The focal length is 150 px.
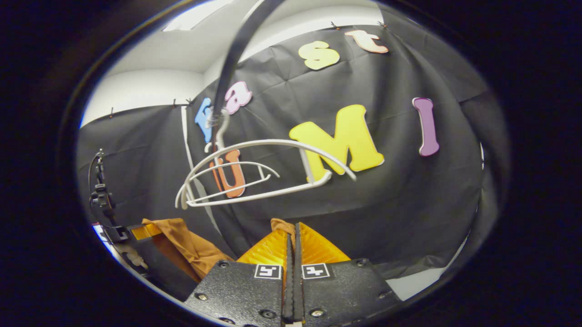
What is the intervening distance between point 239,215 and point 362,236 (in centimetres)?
75.6

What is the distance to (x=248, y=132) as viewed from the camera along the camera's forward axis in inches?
31.30

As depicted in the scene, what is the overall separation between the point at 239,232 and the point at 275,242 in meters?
0.992

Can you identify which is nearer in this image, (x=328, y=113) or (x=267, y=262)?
(x=267, y=262)

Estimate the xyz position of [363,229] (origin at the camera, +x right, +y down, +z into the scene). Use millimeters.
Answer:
(340, 339, 582)

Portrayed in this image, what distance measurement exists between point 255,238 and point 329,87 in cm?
109.5

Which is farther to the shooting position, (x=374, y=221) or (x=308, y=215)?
(x=308, y=215)

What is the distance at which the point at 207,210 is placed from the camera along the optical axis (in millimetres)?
936

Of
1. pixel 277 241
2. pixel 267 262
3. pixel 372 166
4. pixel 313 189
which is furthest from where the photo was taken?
pixel 313 189

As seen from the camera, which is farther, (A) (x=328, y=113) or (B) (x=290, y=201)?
(B) (x=290, y=201)

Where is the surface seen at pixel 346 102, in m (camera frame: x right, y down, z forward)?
(0.243, -0.329, 0.570)

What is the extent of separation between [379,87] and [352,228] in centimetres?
76.7

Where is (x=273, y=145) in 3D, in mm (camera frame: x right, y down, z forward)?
(-95, -126, 740)

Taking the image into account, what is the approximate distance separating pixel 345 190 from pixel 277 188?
1.144ft

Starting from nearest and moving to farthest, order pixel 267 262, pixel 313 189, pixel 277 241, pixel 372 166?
pixel 267 262
pixel 277 241
pixel 372 166
pixel 313 189

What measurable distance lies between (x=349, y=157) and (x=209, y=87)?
120.0cm

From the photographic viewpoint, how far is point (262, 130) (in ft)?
2.492

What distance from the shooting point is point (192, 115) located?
96.9 centimetres

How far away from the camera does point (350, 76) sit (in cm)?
54.1

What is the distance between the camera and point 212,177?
3.066 ft

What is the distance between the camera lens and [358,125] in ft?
1.817

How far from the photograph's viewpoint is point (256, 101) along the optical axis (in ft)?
2.488

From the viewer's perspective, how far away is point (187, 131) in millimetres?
986
